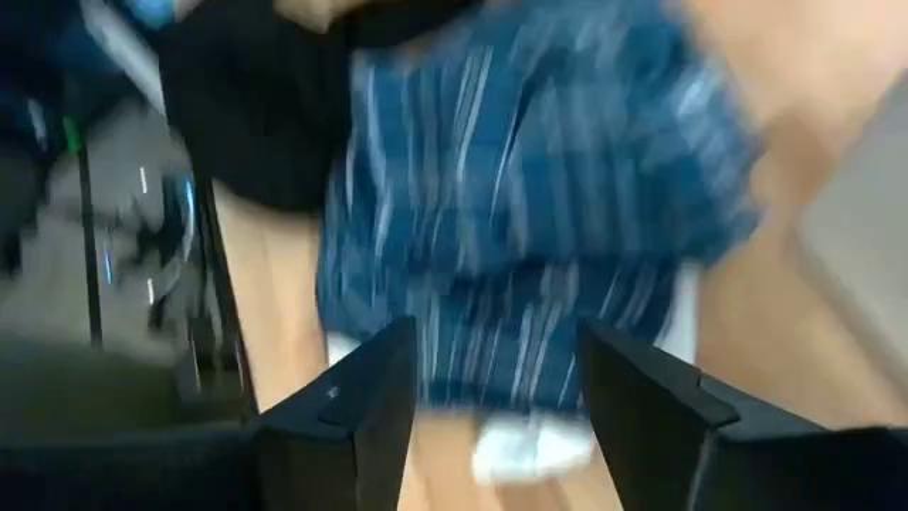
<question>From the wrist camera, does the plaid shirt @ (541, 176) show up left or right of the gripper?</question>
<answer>right</answer>
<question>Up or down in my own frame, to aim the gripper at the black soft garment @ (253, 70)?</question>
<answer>up</answer>
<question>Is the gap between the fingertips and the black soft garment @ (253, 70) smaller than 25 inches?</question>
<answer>yes</answer>
